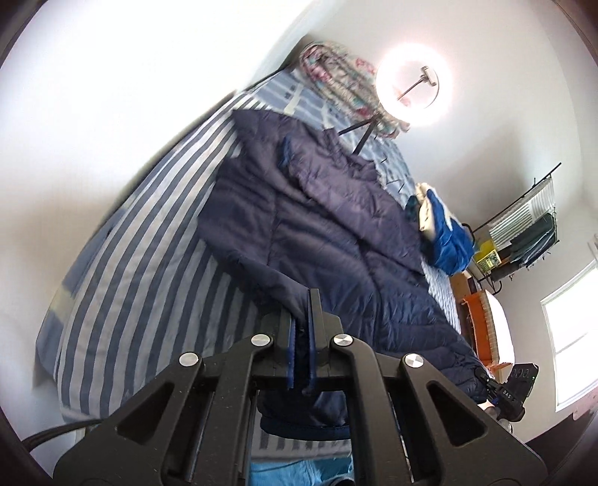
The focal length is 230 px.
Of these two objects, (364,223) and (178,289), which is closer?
(178,289)

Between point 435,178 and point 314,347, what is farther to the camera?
point 435,178

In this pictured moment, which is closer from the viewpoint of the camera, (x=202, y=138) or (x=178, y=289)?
(x=178, y=289)

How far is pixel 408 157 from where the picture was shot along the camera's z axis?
174.2 centimetres

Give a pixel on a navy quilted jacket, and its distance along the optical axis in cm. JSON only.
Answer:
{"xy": [318, 224], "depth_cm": 39.1}

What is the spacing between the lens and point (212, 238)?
27.2cm

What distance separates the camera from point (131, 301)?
0.595ft

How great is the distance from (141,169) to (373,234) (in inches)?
17.89

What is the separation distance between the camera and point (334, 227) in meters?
0.414

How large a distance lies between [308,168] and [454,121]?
1.776m

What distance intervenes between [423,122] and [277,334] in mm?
813

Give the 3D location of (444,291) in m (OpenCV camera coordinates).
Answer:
(0.507, 0.189, 0.660)

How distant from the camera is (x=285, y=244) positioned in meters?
0.343

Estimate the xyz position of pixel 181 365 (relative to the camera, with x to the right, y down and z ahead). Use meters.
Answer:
(-0.038, 0.042, 0.059)

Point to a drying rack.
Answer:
(523, 224)

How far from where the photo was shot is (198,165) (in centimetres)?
32.8

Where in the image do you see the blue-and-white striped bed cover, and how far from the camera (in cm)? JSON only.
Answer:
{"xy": [131, 280], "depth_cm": 19.1}

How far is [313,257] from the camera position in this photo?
0.352m

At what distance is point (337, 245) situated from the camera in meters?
0.392

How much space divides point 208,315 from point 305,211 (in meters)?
0.242
